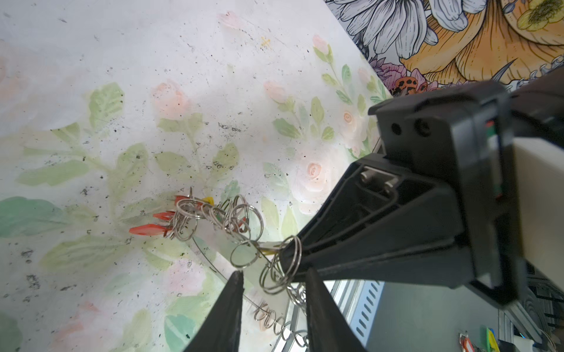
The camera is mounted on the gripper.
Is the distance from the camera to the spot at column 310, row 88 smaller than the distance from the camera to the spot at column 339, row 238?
No.
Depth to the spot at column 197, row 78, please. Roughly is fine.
Roughly 27 cm from the viewpoint.
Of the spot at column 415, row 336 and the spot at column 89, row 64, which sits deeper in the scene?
The spot at column 415, row 336, by depth.
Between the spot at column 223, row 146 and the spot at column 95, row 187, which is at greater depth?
The spot at column 223, row 146 is further.
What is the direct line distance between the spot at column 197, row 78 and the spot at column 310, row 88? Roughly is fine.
Just about 20 cm.
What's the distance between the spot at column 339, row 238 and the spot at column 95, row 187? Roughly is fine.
About 22 cm, straight-line.
